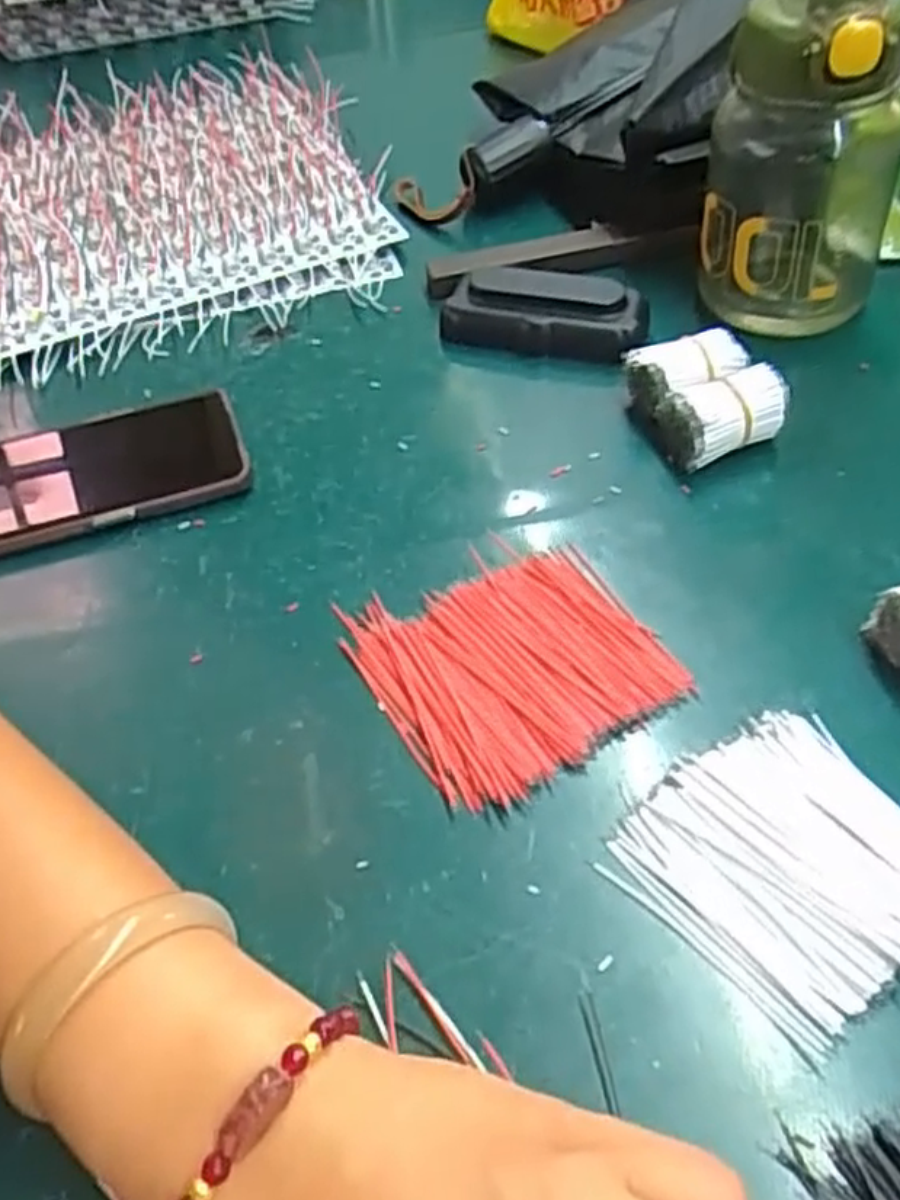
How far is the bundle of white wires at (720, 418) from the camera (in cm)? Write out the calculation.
Endpoints: (657, 444), (788, 389)
Real size ≈ 6.4 cm
Size in the image = √((788 − 657)² + (444 − 389)²) = 142 px
Focal length ≈ 970 px
Depth = focal length × real size / size in the image = 970 × 6.4 / 142 = 43.7 cm
